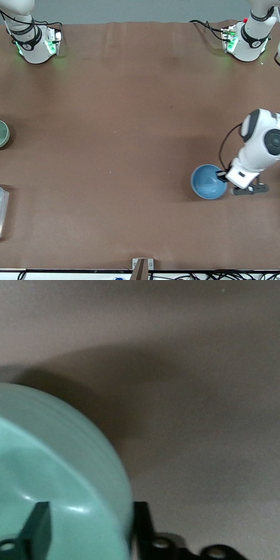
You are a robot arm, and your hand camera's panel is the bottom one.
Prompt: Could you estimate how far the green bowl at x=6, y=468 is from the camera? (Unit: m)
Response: 0.193

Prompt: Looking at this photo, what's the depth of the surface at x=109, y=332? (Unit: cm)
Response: 13.5

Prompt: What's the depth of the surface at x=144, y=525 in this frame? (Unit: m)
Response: 0.135

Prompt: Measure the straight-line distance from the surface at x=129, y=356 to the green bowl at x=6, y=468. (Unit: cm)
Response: 11.4

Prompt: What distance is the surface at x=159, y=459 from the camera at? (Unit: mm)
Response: 167

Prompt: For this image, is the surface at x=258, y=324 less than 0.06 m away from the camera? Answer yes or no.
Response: no

